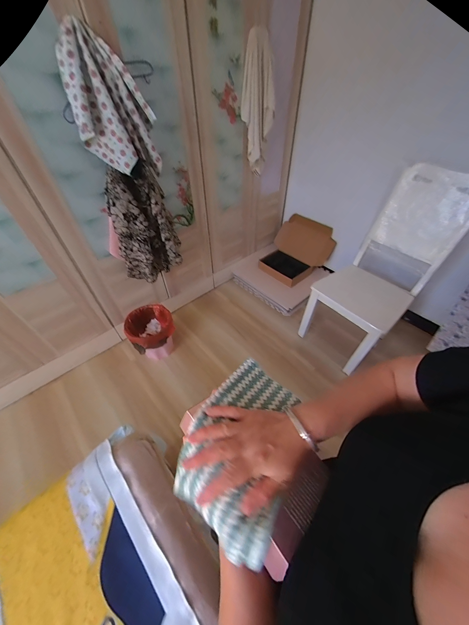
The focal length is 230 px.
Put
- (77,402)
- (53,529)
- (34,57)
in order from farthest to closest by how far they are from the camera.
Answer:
(77,402) → (34,57) → (53,529)

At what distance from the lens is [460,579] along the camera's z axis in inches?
5.16

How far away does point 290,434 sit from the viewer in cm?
28.2

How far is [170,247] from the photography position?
1.355 meters

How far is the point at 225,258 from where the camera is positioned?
197.6cm

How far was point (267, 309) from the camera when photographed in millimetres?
1870

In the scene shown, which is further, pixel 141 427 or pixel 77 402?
pixel 77 402

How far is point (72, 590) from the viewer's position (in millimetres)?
499

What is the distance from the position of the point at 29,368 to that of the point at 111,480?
42.24 inches

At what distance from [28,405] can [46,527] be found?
3.531 feet

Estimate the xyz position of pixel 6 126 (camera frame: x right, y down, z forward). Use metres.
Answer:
(-0.787, -0.643, 0.810)

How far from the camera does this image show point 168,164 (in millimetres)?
1270

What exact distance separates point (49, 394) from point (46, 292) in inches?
25.97

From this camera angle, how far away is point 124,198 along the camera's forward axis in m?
1.076

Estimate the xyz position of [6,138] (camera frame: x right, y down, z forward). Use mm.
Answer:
(-802, -612, 823)

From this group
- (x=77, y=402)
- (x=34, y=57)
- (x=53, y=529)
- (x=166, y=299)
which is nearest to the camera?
(x=53, y=529)

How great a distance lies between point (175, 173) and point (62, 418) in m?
1.501

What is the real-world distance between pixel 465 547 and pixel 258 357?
4.741 ft

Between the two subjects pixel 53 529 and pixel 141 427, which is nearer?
pixel 53 529

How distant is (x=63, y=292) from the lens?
47.71 inches

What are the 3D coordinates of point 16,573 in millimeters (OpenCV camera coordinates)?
(-482, 576, 518)

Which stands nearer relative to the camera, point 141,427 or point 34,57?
point 34,57

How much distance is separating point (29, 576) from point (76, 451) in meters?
0.746
